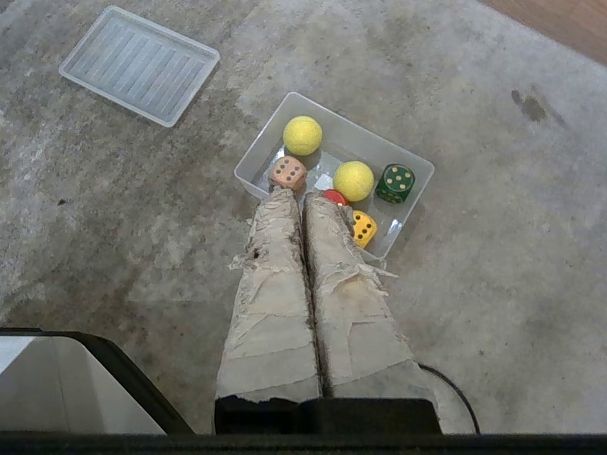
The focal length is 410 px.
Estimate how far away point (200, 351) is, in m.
0.626
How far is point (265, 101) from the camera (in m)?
0.738
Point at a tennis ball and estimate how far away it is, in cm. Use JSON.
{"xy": [303, 130], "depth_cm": 65.1}
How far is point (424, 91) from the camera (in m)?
0.727
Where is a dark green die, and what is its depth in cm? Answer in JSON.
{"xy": [396, 182], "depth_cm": 63.1}
